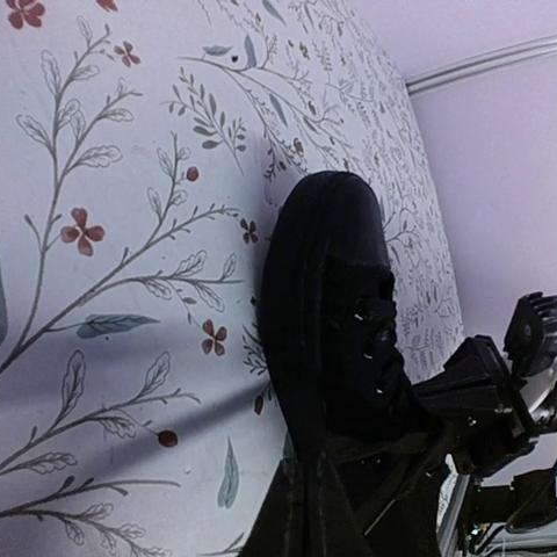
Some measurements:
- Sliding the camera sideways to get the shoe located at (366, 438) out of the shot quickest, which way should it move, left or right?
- Left
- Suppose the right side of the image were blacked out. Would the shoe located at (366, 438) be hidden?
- Yes
